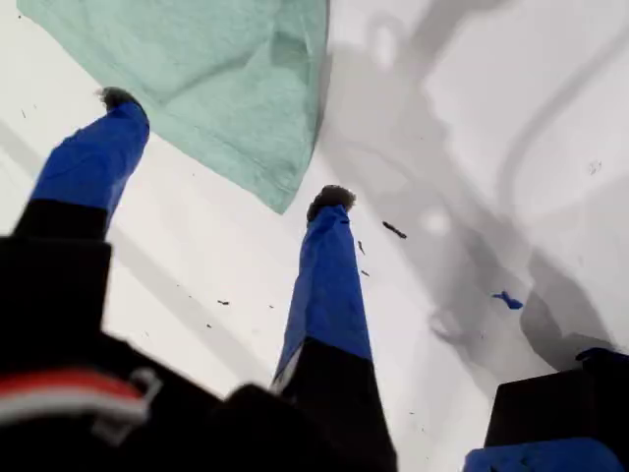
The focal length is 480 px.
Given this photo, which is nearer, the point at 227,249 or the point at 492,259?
the point at 492,259

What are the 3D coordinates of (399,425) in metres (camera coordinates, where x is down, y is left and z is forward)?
(0.128, -0.059, 0.328)

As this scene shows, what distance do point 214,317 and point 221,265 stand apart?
0.051 m

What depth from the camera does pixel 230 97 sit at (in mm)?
302

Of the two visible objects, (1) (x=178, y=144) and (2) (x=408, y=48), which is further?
(1) (x=178, y=144)

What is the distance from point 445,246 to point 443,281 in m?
0.022

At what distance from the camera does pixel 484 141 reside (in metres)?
0.236

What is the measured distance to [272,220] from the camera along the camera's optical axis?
1.051 feet

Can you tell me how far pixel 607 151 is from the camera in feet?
0.695

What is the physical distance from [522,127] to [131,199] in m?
0.286

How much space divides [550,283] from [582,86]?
0.096 metres

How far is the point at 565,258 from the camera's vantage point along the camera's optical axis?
237 millimetres

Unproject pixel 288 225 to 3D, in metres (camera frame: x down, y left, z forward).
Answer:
(-0.007, 0.015, 0.315)

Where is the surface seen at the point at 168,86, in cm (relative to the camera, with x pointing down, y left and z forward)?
(-10.0, 9.5, 32.1)

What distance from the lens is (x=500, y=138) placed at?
0.231 m

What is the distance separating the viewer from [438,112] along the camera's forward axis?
24.2 centimetres

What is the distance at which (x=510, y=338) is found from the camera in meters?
0.267

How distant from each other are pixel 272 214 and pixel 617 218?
0.628ft

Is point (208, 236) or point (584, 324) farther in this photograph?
point (208, 236)

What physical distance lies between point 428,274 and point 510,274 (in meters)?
0.044

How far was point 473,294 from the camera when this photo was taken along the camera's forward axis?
0.268 m
